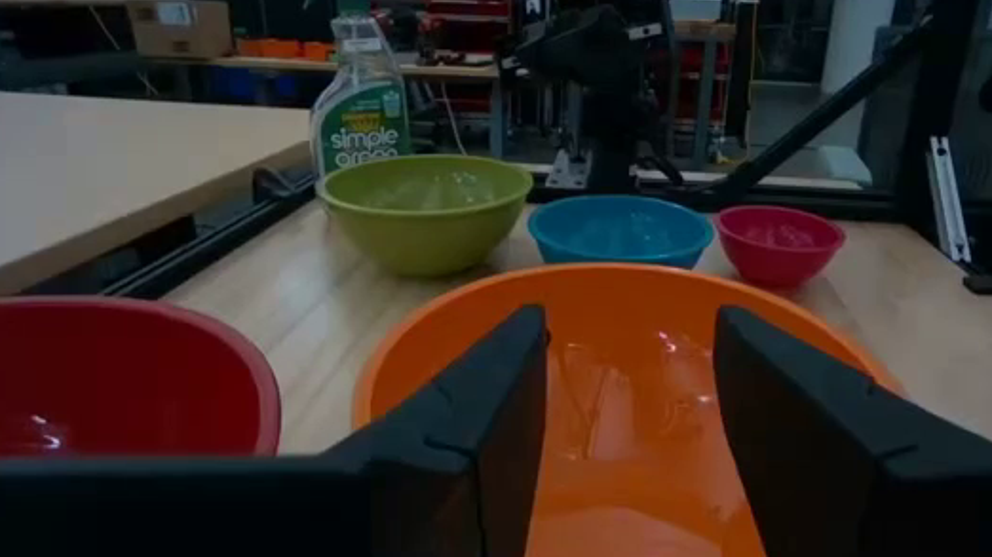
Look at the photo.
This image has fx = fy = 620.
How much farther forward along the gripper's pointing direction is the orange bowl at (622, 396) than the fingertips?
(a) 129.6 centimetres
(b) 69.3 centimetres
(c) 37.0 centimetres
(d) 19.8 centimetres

d

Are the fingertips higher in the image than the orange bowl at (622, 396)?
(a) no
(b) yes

b

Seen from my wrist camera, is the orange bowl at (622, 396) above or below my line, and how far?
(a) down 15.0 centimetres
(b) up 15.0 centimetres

a

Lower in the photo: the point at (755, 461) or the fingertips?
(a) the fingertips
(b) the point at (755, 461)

b

